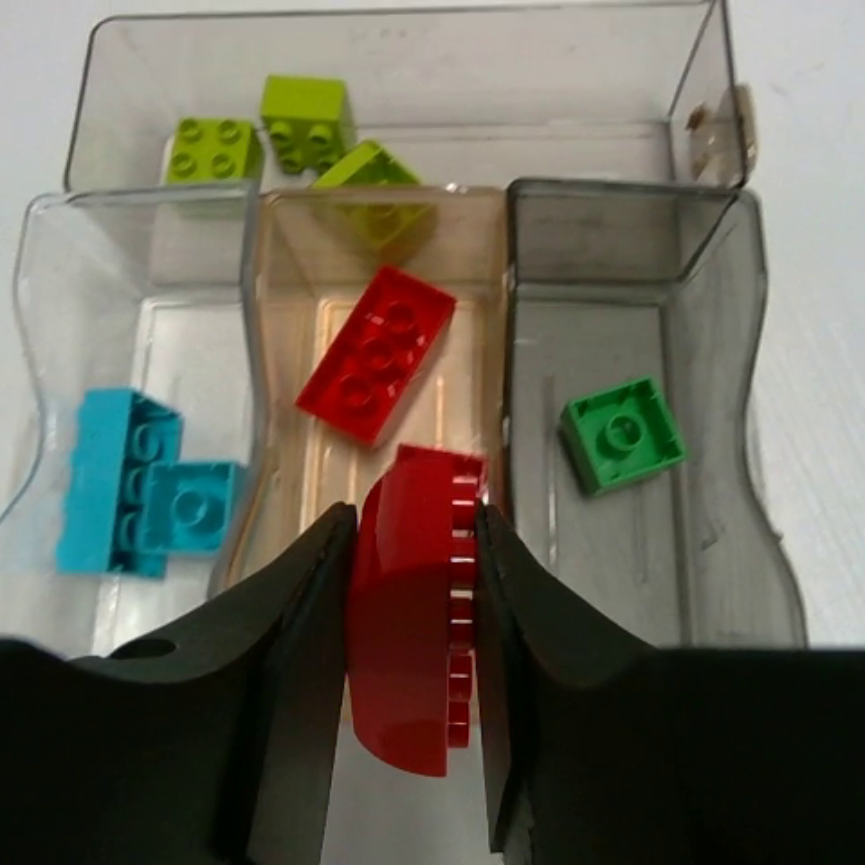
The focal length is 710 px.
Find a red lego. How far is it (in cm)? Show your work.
Position in the image: (366, 370)
Endpoints: (337, 427), (419, 280)
Apparent size = sqrt((419 - 337)^2 + (427 - 280)^2) = 168 px
Physical size ≈ 6.3 cm
Depth = focal length * physical size / apparent size = 710 * 6.3 / 168 = 26.6 cm
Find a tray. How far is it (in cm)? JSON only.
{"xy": [638, 283], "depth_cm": 27.9}
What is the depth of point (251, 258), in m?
0.218
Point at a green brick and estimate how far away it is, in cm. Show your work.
Position in the image: (619, 431)
Endpoints: (570, 453), (672, 415)
Apparent size = sqrt((672 - 570)^2 + (453 - 415)^2) = 109 px
Physical size ≈ 3.7 cm
Depth = focal length * physical size / apparent size = 710 * 3.7 / 109 = 24.1 cm
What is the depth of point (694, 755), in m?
0.031
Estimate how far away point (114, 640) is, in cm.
25.5
